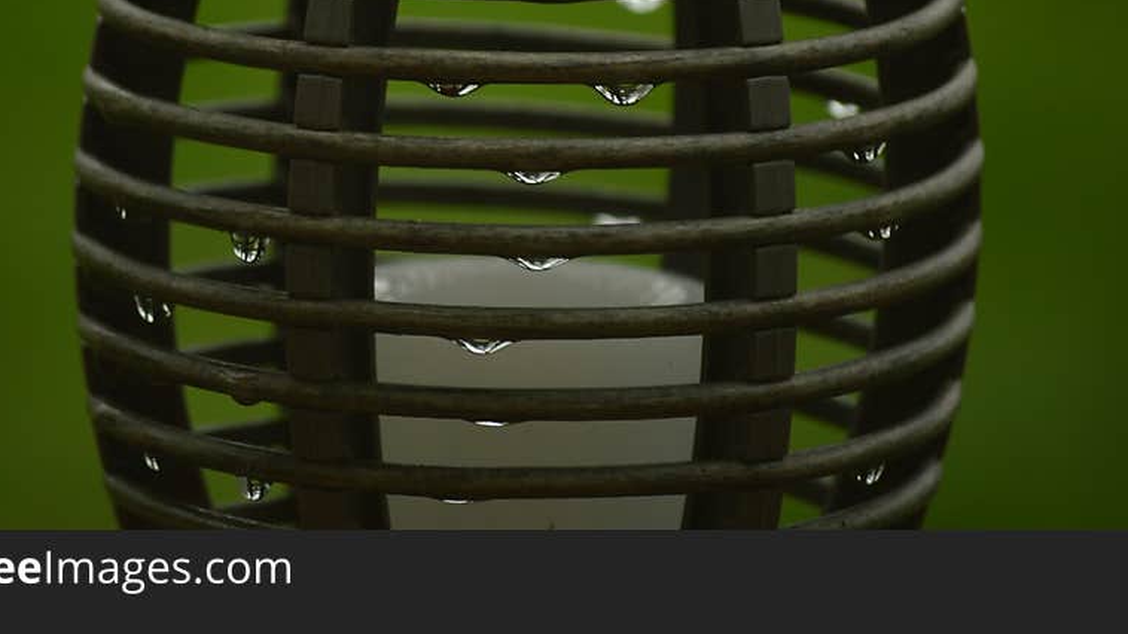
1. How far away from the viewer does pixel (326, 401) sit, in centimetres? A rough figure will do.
47 cm.
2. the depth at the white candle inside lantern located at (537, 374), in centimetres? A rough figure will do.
52 cm.
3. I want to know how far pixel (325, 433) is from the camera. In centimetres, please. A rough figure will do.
48 cm.
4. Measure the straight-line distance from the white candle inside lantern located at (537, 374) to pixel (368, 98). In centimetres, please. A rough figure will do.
7 cm.
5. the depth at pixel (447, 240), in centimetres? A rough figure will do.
46 cm.
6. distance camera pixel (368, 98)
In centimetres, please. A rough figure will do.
47 cm.
